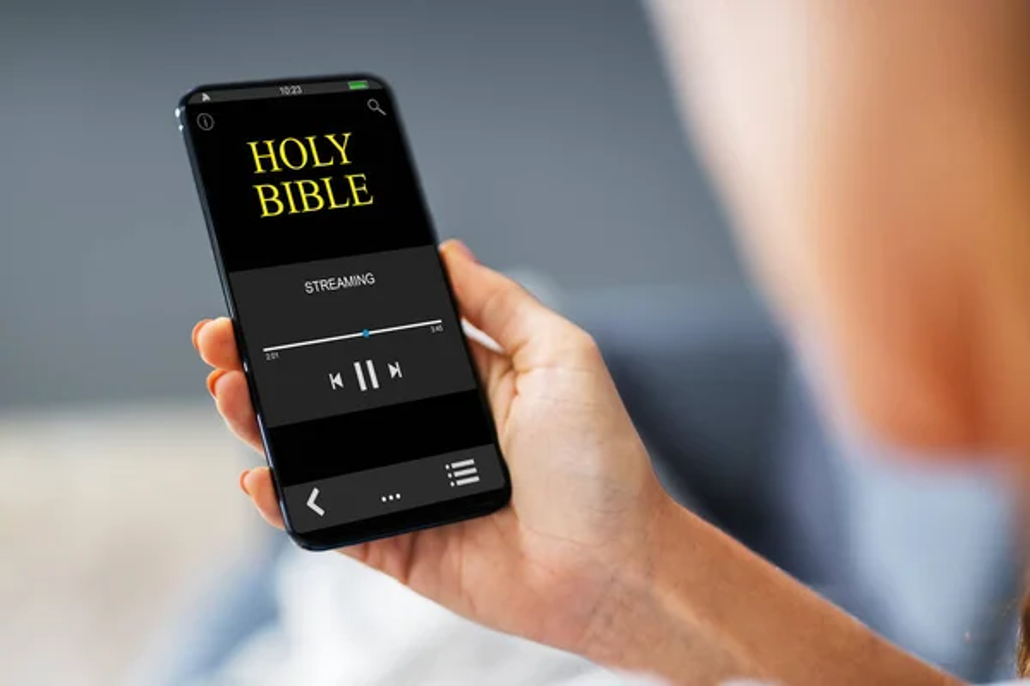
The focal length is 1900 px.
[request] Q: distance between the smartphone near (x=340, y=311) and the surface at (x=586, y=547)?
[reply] about 10.6 cm
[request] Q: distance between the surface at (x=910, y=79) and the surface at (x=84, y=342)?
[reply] about 28.0 cm
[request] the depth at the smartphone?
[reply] about 58.4 cm
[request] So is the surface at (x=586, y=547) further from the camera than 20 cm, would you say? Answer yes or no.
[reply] yes
